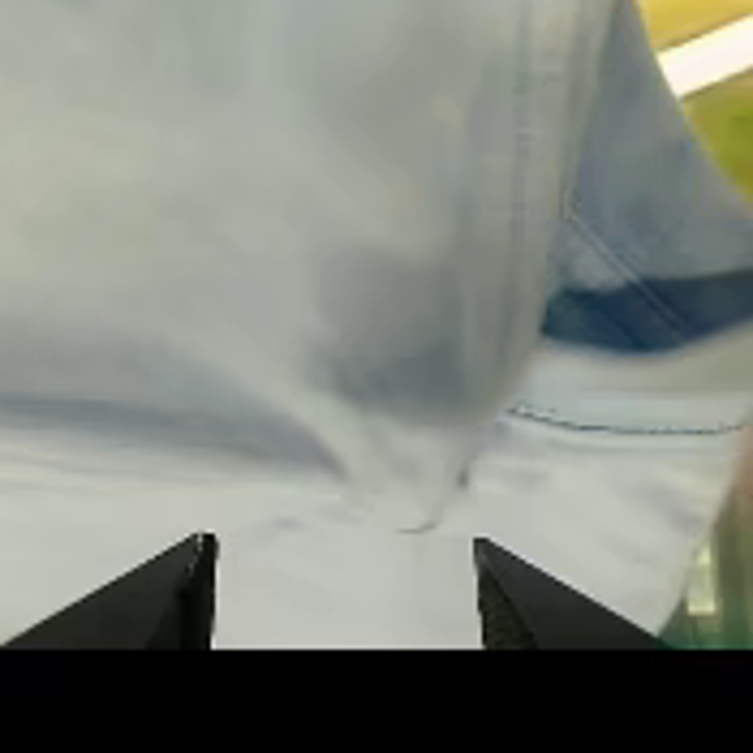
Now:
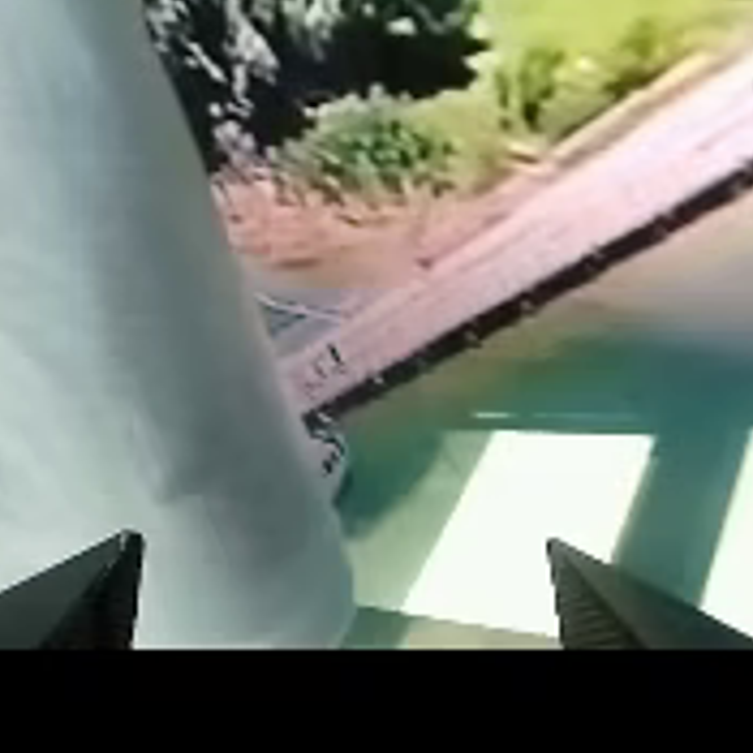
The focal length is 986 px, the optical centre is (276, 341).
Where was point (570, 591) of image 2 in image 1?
on the gripper
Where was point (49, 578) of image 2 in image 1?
on the gripper
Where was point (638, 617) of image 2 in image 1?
on the gripper
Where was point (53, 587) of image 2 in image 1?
on the gripper
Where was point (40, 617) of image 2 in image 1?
on the gripper
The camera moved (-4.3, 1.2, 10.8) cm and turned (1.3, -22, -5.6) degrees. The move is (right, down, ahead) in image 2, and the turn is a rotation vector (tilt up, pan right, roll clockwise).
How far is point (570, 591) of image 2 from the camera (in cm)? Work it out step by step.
Match in image 1: it moves with the camera, so can't triangulate
Estimated depth ≈ 17.9 cm
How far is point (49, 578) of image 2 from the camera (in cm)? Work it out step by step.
Match in image 1: it moves with the camera, so can't triangulate
Estimated depth ≈ 16.7 cm
